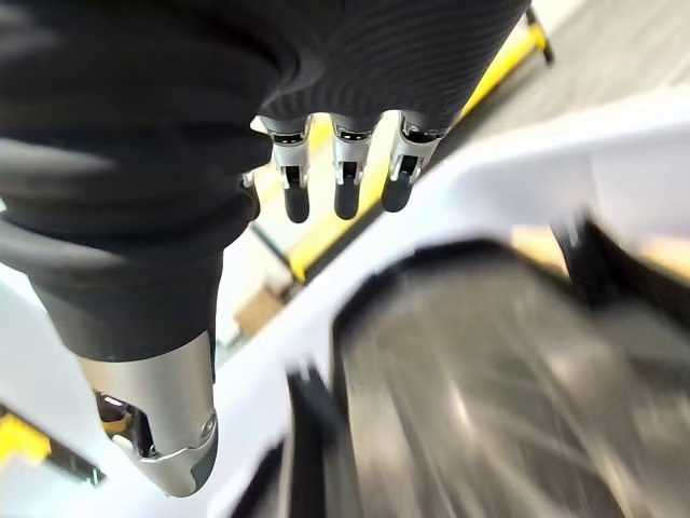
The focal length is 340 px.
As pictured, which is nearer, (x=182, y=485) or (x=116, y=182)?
(x=116, y=182)

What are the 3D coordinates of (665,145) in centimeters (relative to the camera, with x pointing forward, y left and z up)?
(18.1, -18.2, 7.0)

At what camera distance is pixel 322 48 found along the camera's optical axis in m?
0.06

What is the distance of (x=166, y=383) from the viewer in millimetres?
75

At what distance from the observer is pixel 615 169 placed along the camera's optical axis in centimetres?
20.7

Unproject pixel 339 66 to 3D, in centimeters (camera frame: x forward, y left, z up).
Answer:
(6.9, -0.2, 4.2)

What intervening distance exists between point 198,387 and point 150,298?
0.03 m

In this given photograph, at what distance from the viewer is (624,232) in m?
0.22

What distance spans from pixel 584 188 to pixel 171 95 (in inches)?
10.45

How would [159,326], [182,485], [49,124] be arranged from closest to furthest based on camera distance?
[49,124]
[159,326]
[182,485]

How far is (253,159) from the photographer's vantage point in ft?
0.20

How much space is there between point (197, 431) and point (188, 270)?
51 mm

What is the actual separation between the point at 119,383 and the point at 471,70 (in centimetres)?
10.3

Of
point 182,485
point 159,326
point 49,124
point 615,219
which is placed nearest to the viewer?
point 49,124

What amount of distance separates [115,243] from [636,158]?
26.1 centimetres

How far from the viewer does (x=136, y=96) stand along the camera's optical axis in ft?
0.14

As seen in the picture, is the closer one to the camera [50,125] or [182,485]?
[50,125]

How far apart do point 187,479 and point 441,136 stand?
0.463 ft

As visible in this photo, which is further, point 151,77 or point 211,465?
point 211,465

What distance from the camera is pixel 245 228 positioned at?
6.8cm

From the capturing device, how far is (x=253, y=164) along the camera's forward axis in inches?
2.48

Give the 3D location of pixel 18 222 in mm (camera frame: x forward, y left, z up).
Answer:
(51, 46, 8)

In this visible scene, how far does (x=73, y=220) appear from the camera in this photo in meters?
0.05
